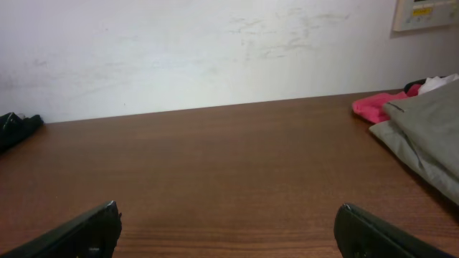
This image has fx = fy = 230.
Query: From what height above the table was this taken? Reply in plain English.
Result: It's 24.9 centimetres up.
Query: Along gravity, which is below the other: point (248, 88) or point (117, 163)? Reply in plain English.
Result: Point (117, 163) is lower.
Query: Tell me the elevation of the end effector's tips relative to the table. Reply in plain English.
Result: The drop is 17.4 centimetres.
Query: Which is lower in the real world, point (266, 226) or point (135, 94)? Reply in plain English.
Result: It's point (266, 226).
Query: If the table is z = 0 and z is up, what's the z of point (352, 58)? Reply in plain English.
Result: Its height is 9.1 centimetres.
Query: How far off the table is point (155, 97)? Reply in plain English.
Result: Its height is 4.3 centimetres.
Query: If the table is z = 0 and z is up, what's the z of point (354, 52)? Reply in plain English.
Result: Its height is 10.4 centimetres.
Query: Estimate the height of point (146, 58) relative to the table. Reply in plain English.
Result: Its height is 15.0 centimetres.
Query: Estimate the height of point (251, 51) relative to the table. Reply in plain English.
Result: It's 13.5 centimetres up.
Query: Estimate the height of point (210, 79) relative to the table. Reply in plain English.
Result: It's 7.6 centimetres up.
